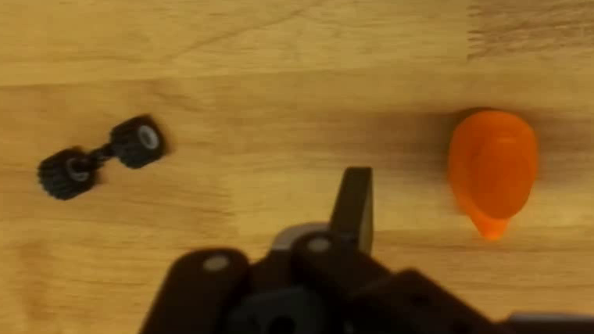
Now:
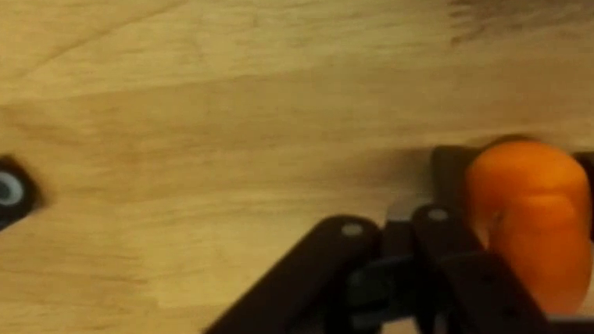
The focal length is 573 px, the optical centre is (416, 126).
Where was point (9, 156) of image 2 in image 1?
[148, 115]
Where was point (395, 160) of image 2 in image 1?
[422, 135]
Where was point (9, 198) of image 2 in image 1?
[151, 144]
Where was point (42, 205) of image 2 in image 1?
[167, 152]
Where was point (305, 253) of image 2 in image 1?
on the gripper
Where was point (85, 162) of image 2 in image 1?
[203, 123]
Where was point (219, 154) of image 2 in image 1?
[300, 123]
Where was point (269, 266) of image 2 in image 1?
[325, 206]
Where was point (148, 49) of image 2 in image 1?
[261, 47]
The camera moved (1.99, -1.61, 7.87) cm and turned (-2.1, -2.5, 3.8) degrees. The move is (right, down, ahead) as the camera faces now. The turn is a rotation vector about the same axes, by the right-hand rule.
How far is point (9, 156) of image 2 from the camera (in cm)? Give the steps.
Match in image 1: (148, 115)
Lens distortion: small
Without the rotation = (148, 115) rotated by (2.1, 2.5, -3.8) degrees = (177, 111)
Shift in x = 177 - 9 = 168 px
Pixels from centre = 177 - 416 = -239 px
Depth = (focal length * move right - pixels from centre * move ahead) / shift = (573 * 1.99 - (-239) * 7.87) / 168 = (1140.27 - (-1880.93)) / 168 = 3021.2 / 168 = 18.0 cm
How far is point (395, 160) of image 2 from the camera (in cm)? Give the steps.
Match in image 1: (422, 135)
Lens distortion: small
Without the rotation = (422, 135) rotated by (2.1, 2.5, -3.8) degrees = (447, 113)
Shift in x = 447 - 395 = 52 px
Pixels from centre = 447 - 416 = 31 px
Depth = (focal length * move right - pixels from centre * move ahead) / shift = (573 * 1.99 - 31 * 7.87) / 52 = (1140.27 - 243.97) / 52 = 896.3 / 52 = 17.2 cm
